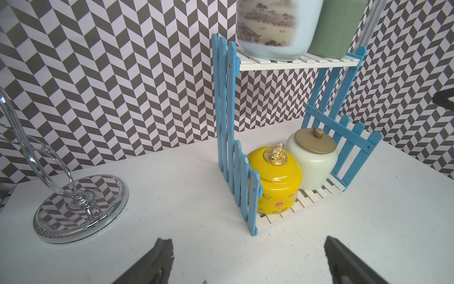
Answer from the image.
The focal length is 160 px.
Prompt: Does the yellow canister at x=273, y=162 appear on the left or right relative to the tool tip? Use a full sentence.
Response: To bring the tool in line with the yellow canister at x=273, y=162, nudge it right.

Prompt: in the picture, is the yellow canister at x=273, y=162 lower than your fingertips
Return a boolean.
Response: False.

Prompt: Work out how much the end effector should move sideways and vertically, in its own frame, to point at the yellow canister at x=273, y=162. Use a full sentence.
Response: Aligning the claw with the yellow canister at x=273, y=162 in the gripper's own frame takes 6.5 cm to the right and 6.9 cm down.

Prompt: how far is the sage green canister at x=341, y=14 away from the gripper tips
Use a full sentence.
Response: Right now, the sage green canister at x=341, y=14 is 37.5 cm from the gripper tips.

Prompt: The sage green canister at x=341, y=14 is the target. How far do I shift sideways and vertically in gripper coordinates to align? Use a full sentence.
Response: To line the gripper up with the sage green canister at x=341, y=14 in its own frame, it should move 17.4 cm to the right and 16.6 cm up.

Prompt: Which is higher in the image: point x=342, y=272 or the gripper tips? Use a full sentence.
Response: The gripper tips are higher in the image.

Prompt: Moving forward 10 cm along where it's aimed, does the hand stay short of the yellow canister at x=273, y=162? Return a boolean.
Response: True

